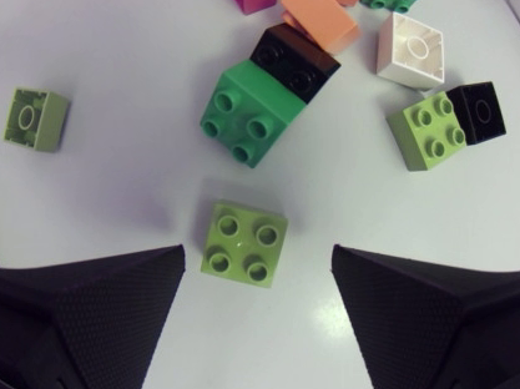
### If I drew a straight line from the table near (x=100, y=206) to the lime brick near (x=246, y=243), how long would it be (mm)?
roughly 81 millimeters

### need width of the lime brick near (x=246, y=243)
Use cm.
It measures about 3.1 centimeters.

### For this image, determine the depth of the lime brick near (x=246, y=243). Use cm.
That's 11.6 centimeters.

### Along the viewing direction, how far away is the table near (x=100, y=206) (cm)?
Close to 13.2 centimeters.

